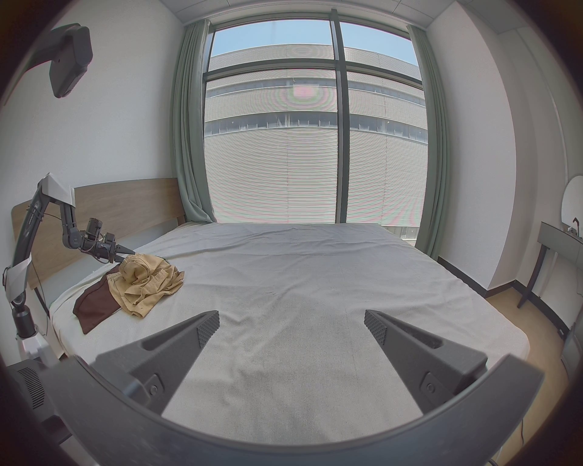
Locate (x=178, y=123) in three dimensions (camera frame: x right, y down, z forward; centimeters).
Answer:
(-108.6, -105.7, 111.9)

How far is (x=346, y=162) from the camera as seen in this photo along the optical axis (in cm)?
131.7

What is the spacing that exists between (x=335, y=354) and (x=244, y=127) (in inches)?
68.77

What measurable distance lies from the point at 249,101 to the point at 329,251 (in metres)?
1.585

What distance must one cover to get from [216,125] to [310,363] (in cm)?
187.9

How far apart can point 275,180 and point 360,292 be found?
4.175 ft

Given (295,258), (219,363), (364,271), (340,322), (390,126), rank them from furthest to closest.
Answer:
1. (390,126)
2. (295,258)
3. (364,271)
4. (340,322)
5. (219,363)

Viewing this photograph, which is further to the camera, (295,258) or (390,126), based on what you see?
(390,126)

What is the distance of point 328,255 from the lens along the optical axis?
803mm

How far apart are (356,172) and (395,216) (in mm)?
623

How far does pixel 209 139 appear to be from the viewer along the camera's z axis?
1333 mm

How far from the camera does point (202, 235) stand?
3.624 ft

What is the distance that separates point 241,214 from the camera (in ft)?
5.118

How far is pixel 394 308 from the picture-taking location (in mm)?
413

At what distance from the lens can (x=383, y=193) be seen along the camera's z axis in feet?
4.591

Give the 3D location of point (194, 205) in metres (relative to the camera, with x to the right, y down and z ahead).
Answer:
(-0.938, -0.265, 1.369)

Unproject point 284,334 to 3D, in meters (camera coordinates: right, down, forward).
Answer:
(-0.017, 0.263, 0.363)

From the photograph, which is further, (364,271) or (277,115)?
(277,115)

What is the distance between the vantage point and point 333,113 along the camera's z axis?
51.11 inches

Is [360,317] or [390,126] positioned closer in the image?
[360,317]

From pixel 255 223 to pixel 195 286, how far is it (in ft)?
3.548

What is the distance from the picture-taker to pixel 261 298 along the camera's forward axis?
1.640 ft

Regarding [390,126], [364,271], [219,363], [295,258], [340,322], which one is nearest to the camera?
[219,363]
